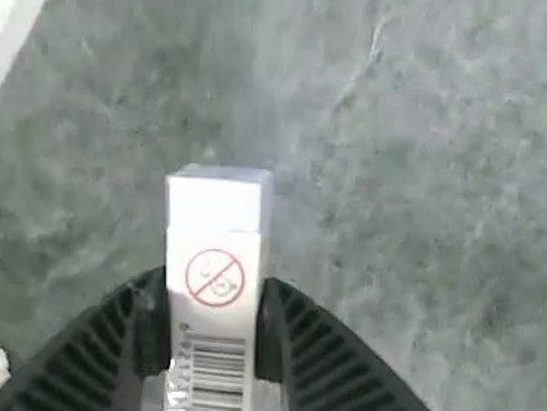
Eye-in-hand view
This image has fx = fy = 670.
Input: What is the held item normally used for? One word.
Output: Erasing
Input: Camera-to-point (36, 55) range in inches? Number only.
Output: 7.7
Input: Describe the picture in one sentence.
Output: A gripper with black ribbed fingers holds a white eraser with a barcode and a red prohibition symbol above a mottled grey surface.
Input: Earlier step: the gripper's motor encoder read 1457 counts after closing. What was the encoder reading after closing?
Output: The encoder read 1457 counts.
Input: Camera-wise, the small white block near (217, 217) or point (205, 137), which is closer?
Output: small white block near (217, 217)
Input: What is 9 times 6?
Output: It's 54
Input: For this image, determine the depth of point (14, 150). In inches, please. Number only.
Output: 7.7
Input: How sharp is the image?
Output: The image is somewhat soft and blurry.
